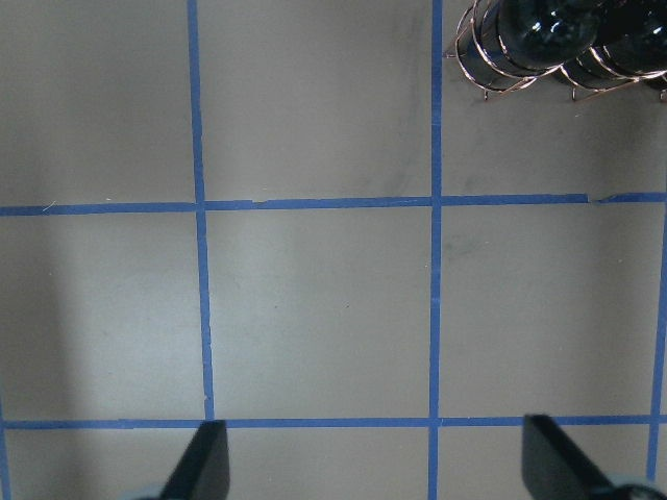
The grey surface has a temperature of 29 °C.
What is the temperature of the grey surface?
The grey surface is at 29 °C.
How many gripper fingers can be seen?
Two gripper fingers.
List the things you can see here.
A grey surface with blue grid lines, a copper-coloured wire rack, dark rounded objects in the rack, and two gripper fingers.
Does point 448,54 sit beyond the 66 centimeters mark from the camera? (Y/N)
N.
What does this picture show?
It shows a grey surface marked with a grid of blue lines, with dark, shiny, rounded objects in a copper-coloured wire rack at the top right and two dark gripper fingers at the bottom.
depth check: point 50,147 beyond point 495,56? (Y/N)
Y.
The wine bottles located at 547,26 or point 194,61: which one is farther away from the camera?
point 194,61
